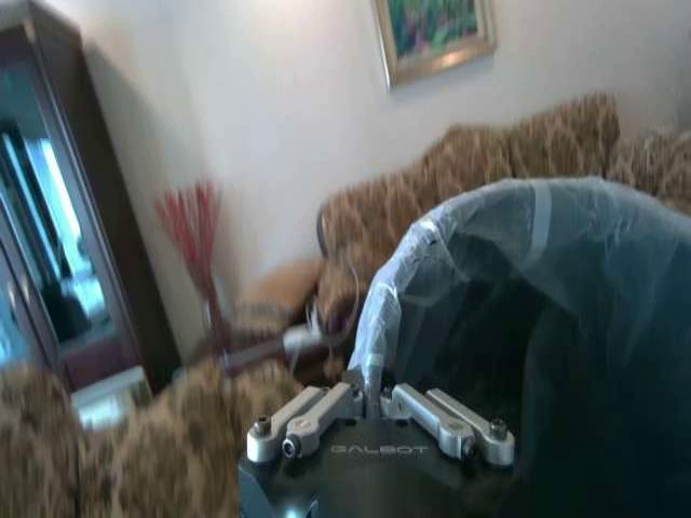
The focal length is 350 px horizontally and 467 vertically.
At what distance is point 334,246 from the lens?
2.221m

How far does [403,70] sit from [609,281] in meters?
2.434

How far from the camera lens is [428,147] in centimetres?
255.0

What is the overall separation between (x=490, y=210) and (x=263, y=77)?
2375 millimetres

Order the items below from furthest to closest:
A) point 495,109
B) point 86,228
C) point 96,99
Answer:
point 495,109 → point 96,99 → point 86,228

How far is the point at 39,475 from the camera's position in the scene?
0.920 m

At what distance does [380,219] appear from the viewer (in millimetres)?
2229

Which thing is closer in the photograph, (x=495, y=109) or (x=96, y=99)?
(x=96, y=99)

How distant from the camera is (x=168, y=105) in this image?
2279 millimetres

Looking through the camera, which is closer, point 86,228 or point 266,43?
point 86,228

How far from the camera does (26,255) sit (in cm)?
189.1

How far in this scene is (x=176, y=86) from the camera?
7.455 ft

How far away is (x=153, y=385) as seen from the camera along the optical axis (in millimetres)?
2065

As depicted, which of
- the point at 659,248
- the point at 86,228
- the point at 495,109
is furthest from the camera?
the point at 495,109

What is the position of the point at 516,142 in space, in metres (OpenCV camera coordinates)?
(1.116, -0.599, 2.349)

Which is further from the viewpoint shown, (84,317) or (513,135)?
(513,135)

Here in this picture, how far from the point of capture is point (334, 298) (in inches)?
65.92

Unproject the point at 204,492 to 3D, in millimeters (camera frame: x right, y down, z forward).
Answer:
(-394, 467, 938)

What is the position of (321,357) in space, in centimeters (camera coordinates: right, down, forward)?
(-14.4, 35.2, 171.2)

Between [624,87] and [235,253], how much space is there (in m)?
3.087

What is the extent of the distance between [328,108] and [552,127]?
1.506 metres

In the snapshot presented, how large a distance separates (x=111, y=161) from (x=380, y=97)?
176.6cm

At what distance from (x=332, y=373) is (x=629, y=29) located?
2983mm
